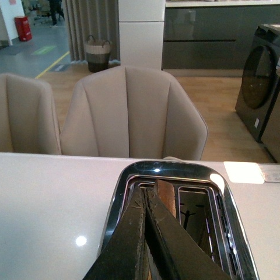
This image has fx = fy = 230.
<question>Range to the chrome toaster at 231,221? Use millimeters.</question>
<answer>268 mm</answer>
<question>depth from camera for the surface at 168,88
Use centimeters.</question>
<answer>84 cm</answer>
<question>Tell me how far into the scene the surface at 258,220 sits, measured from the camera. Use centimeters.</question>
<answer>52 cm</answer>
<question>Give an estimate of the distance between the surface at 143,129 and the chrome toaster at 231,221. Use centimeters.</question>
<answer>63 cm</answer>
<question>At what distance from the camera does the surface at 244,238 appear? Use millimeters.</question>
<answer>250 mm</answer>
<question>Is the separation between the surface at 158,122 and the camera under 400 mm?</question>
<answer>No</answer>
